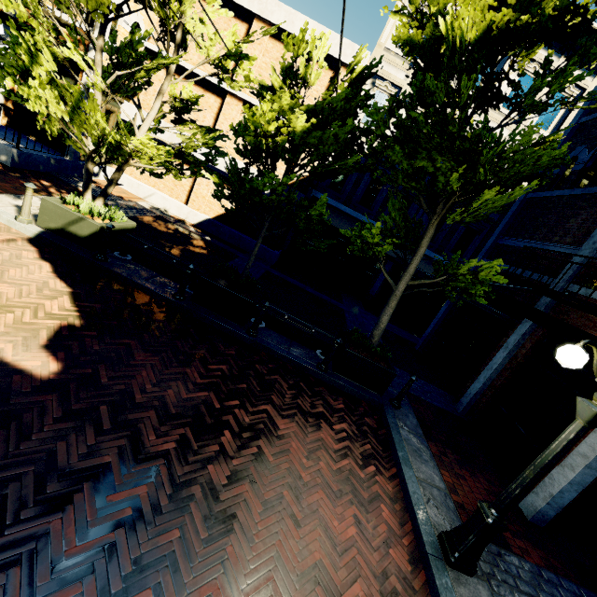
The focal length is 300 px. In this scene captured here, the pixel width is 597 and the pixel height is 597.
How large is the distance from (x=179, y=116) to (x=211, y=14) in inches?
101

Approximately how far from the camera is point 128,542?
8.64 feet

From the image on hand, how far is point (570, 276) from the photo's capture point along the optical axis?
7.07 m

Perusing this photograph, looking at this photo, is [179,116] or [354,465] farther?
[179,116]

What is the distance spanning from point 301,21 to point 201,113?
5.18 metres

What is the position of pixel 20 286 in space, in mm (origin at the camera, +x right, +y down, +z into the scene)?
(-4536, -191, 4879)

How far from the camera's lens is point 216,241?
12688 mm

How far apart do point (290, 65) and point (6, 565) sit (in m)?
7.93

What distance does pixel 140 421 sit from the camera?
3.73 m

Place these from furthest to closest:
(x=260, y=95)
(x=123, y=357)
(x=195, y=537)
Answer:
(x=260, y=95), (x=123, y=357), (x=195, y=537)

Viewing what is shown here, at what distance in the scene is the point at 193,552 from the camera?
9.15 feet

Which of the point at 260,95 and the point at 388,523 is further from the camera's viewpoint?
the point at 260,95

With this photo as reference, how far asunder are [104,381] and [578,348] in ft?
18.2

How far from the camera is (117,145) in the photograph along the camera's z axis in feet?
19.8

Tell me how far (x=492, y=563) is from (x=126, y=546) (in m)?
4.69

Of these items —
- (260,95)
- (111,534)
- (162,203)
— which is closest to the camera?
(111,534)

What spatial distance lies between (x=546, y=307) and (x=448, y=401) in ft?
11.6

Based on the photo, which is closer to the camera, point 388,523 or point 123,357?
point 388,523

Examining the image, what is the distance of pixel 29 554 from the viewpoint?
230 cm

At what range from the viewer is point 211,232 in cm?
1354

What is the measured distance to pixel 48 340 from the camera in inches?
164

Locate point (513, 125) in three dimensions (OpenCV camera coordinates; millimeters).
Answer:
(9049, -7282, 12562)

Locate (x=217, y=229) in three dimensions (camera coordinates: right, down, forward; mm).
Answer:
(-3641, -3136, 13469)
